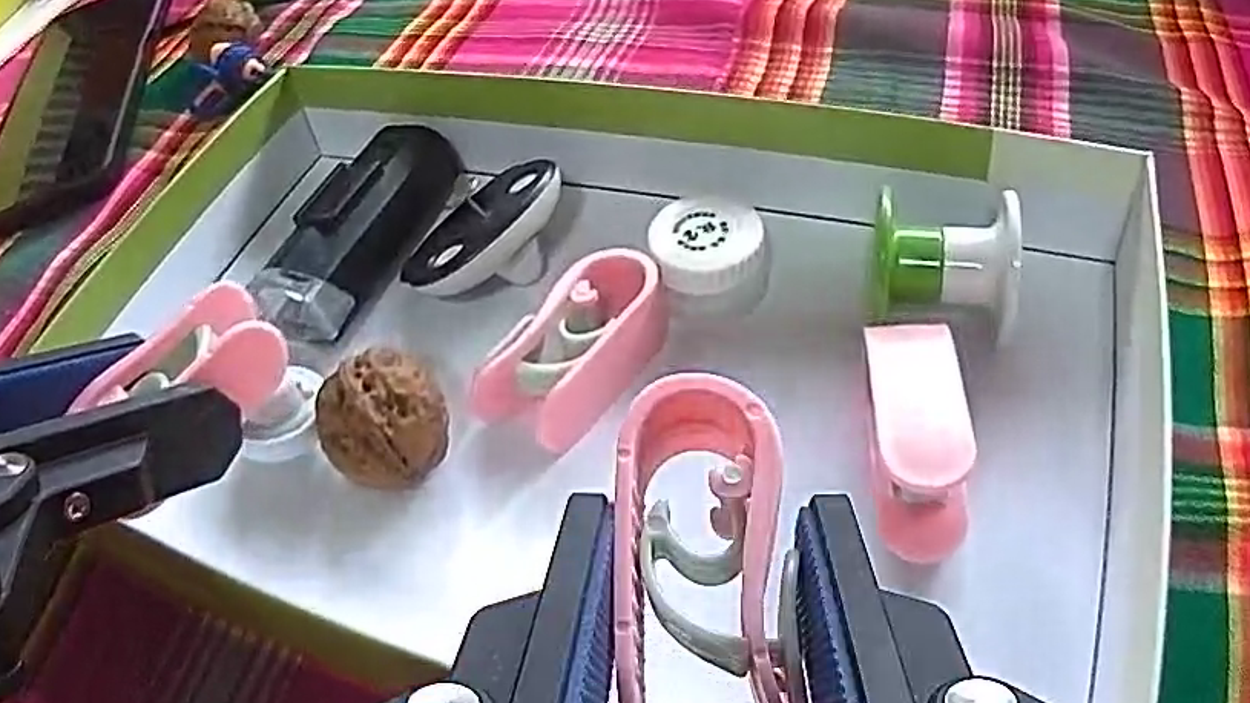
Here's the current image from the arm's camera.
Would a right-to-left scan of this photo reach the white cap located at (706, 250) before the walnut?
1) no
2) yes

2) yes

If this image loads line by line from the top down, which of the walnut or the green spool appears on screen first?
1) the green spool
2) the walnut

1) the green spool

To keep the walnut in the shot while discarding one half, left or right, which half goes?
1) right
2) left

1) right

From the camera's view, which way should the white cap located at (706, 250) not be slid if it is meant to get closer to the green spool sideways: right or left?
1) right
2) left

2) left

